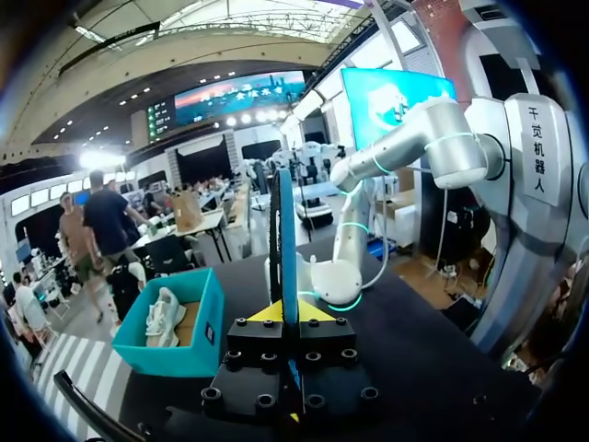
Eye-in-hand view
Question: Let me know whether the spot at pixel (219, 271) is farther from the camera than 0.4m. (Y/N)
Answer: Y.

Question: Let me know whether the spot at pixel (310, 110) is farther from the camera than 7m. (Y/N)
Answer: N.

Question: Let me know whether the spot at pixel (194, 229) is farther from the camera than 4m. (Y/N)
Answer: N.

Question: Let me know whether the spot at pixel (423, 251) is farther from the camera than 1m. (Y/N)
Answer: Y.

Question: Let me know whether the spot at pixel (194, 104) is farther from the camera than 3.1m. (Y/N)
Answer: Y.

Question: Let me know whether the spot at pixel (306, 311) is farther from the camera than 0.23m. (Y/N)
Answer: N.

